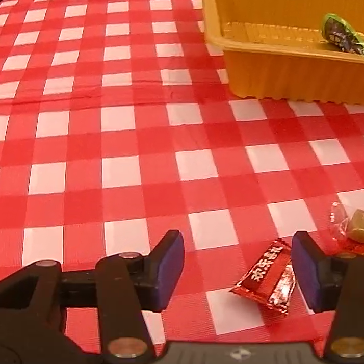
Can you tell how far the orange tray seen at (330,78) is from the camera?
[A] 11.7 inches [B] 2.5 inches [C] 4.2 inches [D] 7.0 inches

[A] 11.7 inches

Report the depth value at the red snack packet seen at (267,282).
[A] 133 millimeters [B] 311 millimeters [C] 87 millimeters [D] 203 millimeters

[D] 203 millimeters

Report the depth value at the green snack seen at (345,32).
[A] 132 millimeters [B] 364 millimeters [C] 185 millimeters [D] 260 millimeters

[B] 364 millimeters

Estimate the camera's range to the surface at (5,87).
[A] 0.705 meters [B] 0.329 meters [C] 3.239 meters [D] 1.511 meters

[B] 0.329 meters

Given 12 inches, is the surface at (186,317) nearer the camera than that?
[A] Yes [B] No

[A] Yes

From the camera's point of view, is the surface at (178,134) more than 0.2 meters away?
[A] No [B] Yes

[B] Yes

